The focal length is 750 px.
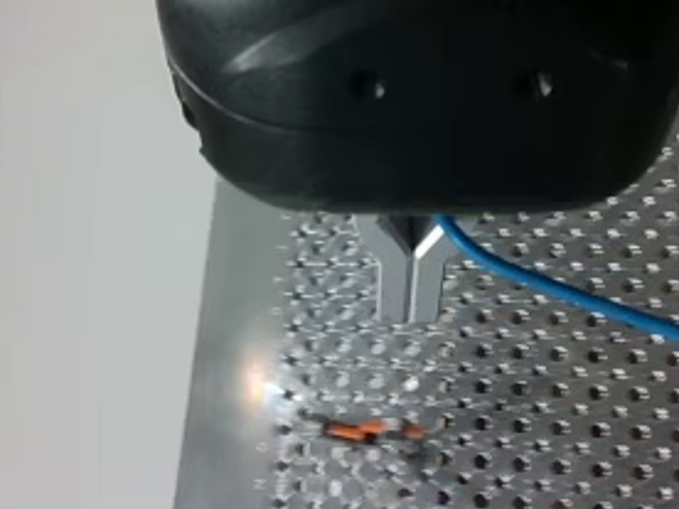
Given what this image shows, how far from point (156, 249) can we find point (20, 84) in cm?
18.3

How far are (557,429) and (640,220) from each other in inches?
4.98

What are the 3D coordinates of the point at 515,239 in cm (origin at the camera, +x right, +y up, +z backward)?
(10.2, 0.9, -43.1)

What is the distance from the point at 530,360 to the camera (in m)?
0.408

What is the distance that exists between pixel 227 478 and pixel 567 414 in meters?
0.193

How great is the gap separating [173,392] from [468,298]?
187 mm

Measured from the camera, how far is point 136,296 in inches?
19.02

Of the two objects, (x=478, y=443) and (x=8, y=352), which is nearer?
(x=478, y=443)

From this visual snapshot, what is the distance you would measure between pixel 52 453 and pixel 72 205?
165mm

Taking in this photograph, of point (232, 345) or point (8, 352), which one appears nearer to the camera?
point (232, 345)

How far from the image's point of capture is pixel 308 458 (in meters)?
0.422

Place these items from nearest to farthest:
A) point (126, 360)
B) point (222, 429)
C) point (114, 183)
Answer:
point (222, 429) < point (126, 360) < point (114, 183)

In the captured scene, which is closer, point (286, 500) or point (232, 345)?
point (286, 500)

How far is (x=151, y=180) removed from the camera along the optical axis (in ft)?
1.674

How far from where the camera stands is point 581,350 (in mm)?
406

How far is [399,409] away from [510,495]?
0.074 m

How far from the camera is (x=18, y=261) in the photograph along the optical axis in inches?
20.02

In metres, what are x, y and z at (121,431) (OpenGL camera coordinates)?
(-0.132, -0.107, -0.455)

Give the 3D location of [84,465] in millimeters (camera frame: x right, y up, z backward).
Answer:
(-153, -128, -453)

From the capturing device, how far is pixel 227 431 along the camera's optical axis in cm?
43.7

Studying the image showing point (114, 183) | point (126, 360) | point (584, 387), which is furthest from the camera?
point (114, 183)

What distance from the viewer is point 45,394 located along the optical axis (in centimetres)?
47.3

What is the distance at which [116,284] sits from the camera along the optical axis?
48.9 cm
